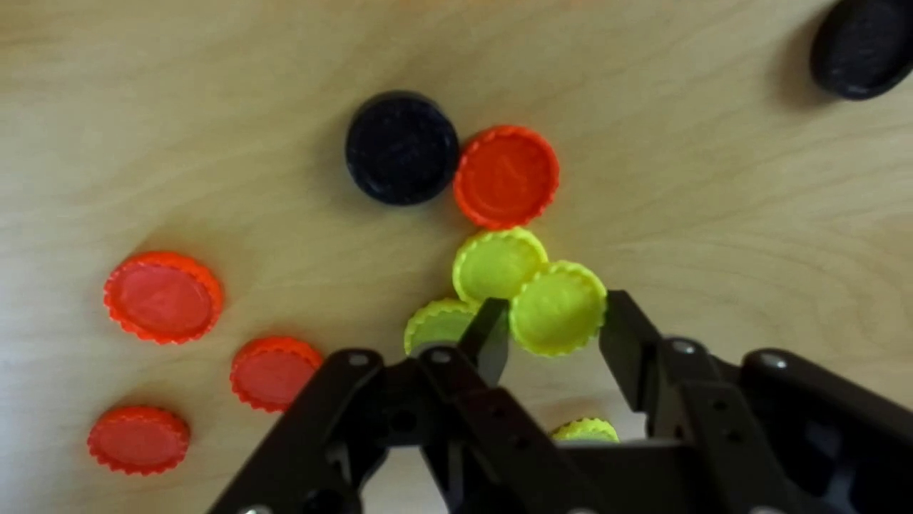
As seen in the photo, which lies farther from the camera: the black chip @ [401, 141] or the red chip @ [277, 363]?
The red chip is farther.
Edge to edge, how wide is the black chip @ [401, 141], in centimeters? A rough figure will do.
I'd put it at 3 centimeters.
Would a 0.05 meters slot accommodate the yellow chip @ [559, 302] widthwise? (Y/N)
Y
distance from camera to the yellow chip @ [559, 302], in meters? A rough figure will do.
Approximately 0.17 meters.
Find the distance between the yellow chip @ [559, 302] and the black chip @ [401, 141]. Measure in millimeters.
Around 72 millimeters.
